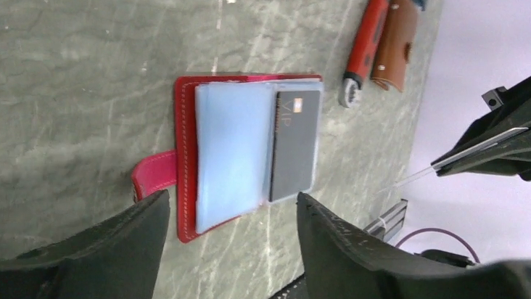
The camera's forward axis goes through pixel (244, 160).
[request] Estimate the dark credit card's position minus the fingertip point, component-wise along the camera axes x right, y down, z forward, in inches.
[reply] (1.8, -2.4, 3.6)
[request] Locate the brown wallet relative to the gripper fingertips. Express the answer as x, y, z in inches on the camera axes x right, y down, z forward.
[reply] (7.5, -5.8, 9.4)
